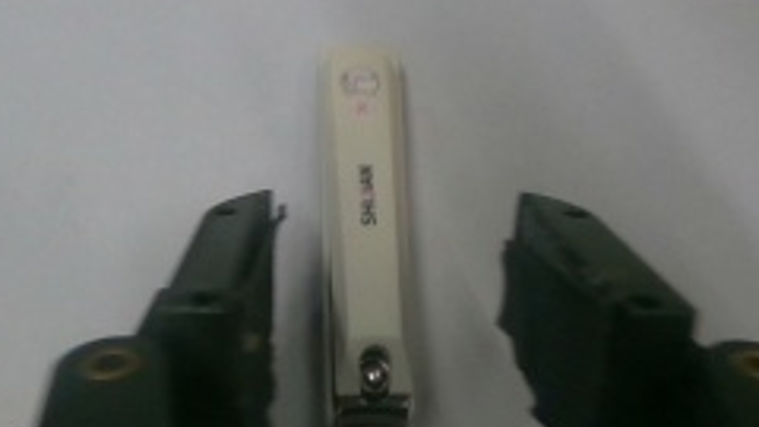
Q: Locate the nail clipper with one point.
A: [365, 251]
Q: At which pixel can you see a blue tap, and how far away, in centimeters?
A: Blue tap not visible.
